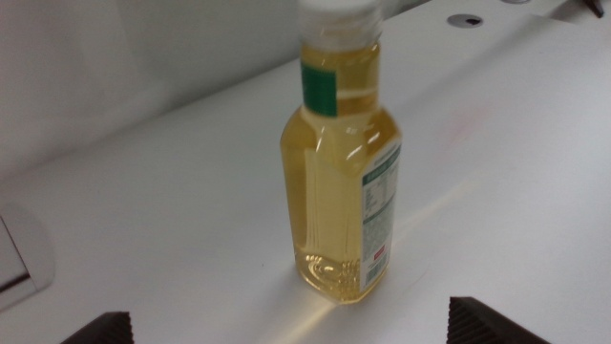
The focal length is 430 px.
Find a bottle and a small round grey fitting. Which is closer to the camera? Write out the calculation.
Bottle: at (340, 141), depth ≈ 21.5 cm
Small round grey fitting: at (461, 20), depth ≈ 59.8 cm
Comparison: 21.5 < 59.8
Closer to the camera: bottle
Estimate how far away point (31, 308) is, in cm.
31.7
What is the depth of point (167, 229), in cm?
36.7
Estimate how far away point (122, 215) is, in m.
0.39
